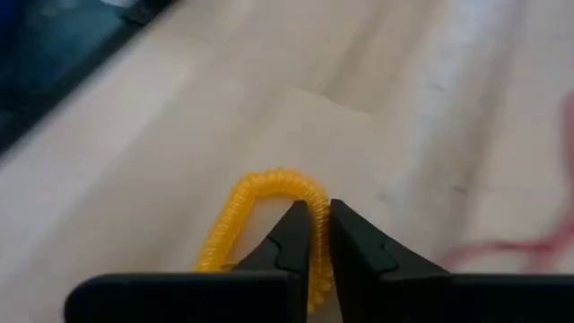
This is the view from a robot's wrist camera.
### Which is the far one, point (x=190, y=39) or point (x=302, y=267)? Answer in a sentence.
In this photo, of point (x=190, y=39) and point (x=302, y=267), the more distant one is point (x=190, y=39).

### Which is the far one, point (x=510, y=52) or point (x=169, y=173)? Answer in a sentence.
In this photo, of point (x=510, y=52) and point (x=169, y=173), the more distant one is point (x=510, y=52).

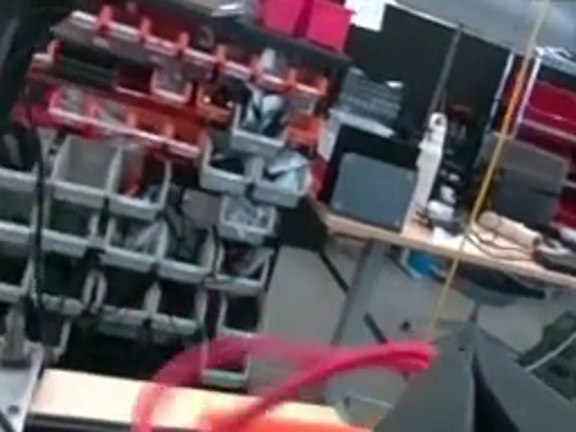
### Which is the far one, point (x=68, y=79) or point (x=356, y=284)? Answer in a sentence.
In this photo, of point (x=68, y=79) and point (x=356, y=284), the more distant one is point (x=356, y=284).

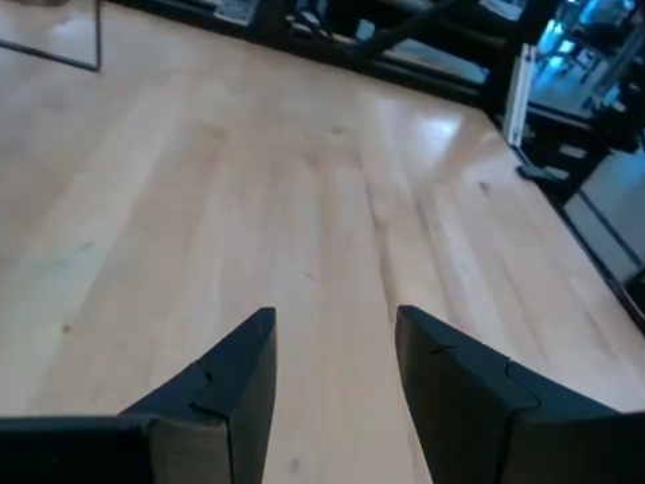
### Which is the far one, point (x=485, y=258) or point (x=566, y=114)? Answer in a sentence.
In this photo, of point (x=485, y=258) and point (x=566, y=114), the more distant one is point (x=566, y=114).

